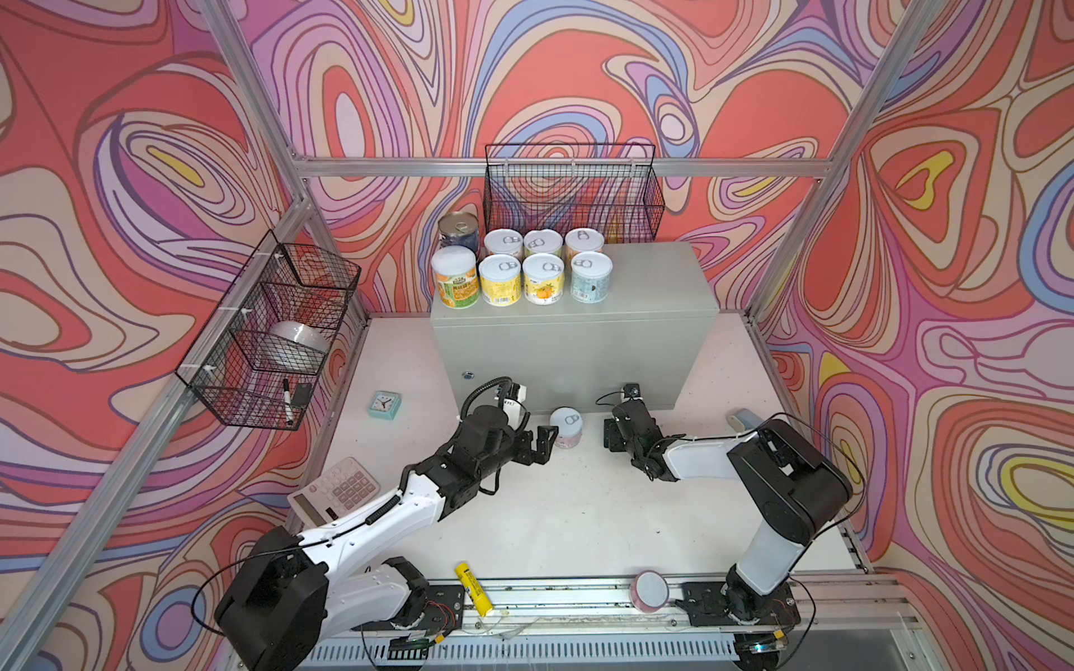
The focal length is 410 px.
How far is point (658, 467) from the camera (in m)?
0.71
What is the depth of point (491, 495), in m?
0.68
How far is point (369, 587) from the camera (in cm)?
56.8
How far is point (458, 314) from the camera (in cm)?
75.0
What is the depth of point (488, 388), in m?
0.60
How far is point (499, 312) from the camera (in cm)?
76.1
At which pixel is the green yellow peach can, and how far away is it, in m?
(458, 294), 0.728 m
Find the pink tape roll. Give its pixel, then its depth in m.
(649, 591), 0.726 m
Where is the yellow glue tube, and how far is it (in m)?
(470, 581), 0.758 m
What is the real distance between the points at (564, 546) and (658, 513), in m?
0.21
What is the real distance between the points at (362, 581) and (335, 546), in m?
0.16
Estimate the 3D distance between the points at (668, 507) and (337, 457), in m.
0.75
